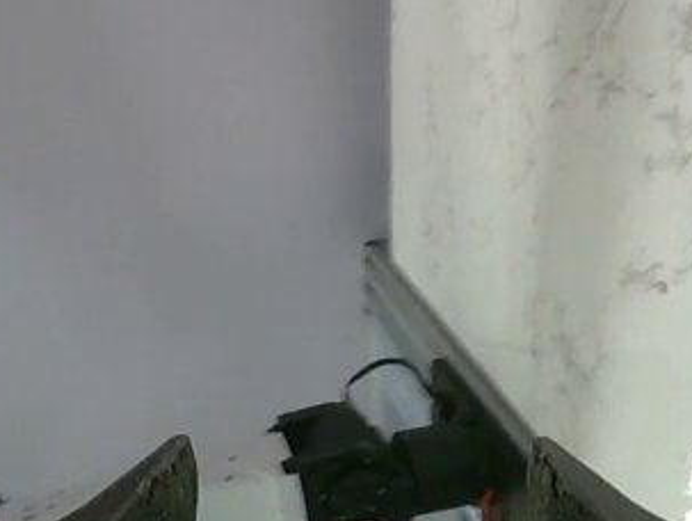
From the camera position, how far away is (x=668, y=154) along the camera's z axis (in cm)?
40.0

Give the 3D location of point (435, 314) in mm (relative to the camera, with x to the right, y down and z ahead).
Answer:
(73, 45, 734)

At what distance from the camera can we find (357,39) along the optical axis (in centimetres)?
81.7

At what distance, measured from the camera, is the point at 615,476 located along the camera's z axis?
47.8 cm

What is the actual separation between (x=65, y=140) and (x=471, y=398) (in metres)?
0.411

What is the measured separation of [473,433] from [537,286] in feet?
0.462

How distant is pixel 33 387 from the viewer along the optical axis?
0.862m

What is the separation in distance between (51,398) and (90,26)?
0.357 metres

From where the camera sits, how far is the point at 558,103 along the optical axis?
19.32 inches

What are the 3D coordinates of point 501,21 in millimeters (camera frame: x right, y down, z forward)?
(94, -143, 548)

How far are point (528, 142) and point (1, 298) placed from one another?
52.0 centimetres

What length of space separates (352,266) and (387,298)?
0.251ft

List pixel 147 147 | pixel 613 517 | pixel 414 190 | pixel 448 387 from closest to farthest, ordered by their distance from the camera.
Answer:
pixel 613 517
pixel 448 387
pixel 414 190
pixel 147 147

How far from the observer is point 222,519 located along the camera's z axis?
573mm

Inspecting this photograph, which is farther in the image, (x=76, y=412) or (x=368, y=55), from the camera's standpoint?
(x=76, y=412)

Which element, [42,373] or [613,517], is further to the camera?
[42,373]

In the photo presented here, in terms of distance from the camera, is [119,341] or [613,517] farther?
[119,341]

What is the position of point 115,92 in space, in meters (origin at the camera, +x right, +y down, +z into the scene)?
(-0.195, -0.141, 0.775)

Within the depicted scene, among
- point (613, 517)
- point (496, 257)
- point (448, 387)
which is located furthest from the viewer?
point (448, 387)

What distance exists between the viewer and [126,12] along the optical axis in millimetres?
753

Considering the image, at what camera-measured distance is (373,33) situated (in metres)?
0.818

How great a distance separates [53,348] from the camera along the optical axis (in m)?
0.852

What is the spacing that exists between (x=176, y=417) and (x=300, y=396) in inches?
5.17
